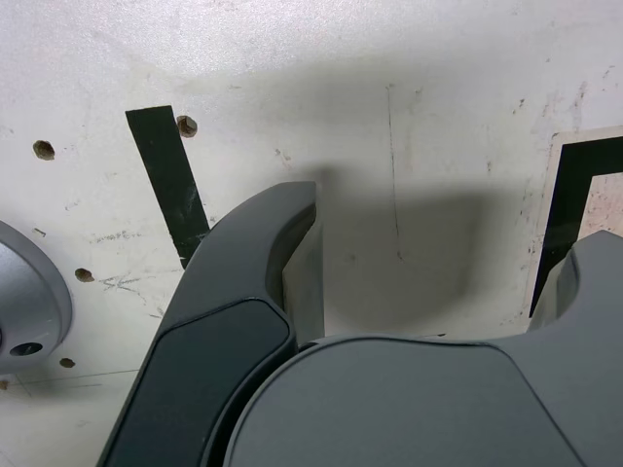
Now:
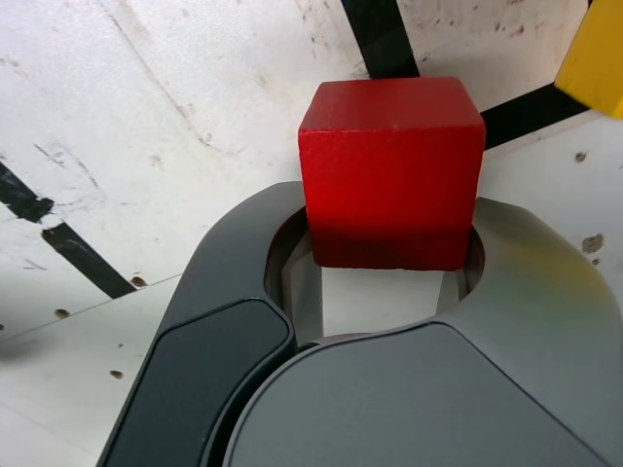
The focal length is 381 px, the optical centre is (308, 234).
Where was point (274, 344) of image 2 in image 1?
on the gripper
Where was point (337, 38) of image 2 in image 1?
[534, 211]
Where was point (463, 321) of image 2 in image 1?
on the gripper
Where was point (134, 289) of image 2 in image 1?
hidden
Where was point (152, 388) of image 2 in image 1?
on the gripper
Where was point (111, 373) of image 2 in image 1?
hidden
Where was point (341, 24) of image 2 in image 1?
[541, 204]
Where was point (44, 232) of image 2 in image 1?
hidden
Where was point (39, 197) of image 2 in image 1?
hidden
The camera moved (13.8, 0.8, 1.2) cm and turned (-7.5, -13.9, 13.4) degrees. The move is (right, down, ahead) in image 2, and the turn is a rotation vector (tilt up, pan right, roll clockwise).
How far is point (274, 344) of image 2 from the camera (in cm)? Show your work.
In image 1: it moves with the camera, so can't triangulate
Estimated depth ≈ 6.8 cm
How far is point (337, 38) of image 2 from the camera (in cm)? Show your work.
In image 1: (534, 211)
Lens distortion: small
Corrected for the turn = (534, 211) rotated by (7.5, 13.9, -13.4) degrees = (670, 73)
Disparity in x = 670 - 337 = 333 px
Pixels from centre = 670 - 308 = 362 px
Depth = (focal length * move right - pixels from centre * move ahead) / disparity = (381 * 13.8 - 362 * 1.2) / 333 = (5257.8 - 434.4) / 333 = 4823.4 / 333 = 14.5 cm
